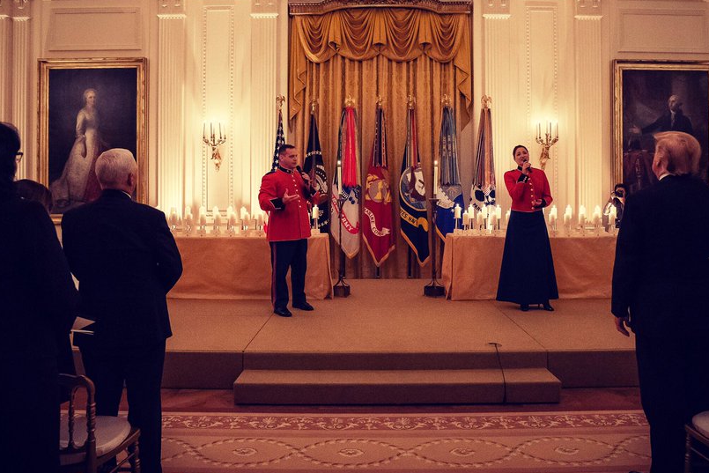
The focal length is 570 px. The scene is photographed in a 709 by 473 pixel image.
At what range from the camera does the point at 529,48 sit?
7926mm

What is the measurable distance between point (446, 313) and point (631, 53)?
16.2ft

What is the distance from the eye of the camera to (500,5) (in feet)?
25.7

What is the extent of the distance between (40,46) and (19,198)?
7.55m

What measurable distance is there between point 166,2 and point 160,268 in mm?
6529

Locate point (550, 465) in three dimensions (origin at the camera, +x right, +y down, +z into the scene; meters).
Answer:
(1.07, 1.24, 3.20)

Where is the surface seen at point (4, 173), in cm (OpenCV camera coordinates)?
(-107, -20, 176)

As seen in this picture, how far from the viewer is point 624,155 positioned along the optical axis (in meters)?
7.87

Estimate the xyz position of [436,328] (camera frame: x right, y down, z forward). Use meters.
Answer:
(0.75, 0.82, 5.24)

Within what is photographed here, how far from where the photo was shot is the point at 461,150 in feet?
26.9

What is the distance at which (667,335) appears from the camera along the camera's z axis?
8.51 feet

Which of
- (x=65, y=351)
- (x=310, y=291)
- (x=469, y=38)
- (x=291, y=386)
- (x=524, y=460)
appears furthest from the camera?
(x=469, y=38)

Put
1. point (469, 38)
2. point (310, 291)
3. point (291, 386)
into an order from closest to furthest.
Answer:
point (291, 386) → point (310, 291) → point (469, 38)

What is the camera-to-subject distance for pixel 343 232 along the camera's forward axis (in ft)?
24.9

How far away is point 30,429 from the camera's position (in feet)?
5.91

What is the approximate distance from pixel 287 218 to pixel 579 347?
297 cm

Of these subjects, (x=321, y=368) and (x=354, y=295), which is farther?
(x=354, y=295)

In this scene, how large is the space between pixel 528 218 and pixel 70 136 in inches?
249

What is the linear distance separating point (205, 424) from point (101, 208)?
1829 mm

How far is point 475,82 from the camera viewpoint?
7992mm

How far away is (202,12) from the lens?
26.2ft

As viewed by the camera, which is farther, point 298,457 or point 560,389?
point 560,389

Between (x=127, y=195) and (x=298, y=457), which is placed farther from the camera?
(x=298, y=457)
